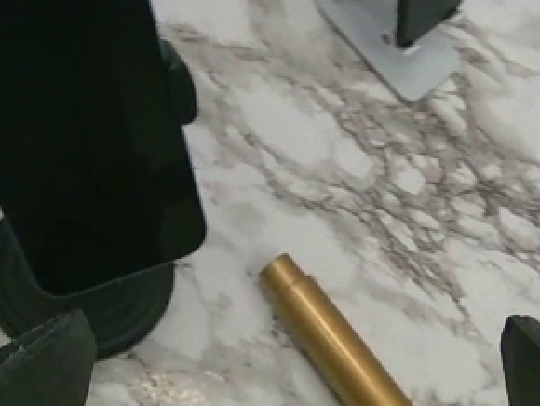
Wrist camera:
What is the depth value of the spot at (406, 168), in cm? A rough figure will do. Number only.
53
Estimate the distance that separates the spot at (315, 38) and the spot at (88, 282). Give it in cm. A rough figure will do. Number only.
32
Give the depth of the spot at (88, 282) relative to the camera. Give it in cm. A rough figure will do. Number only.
29
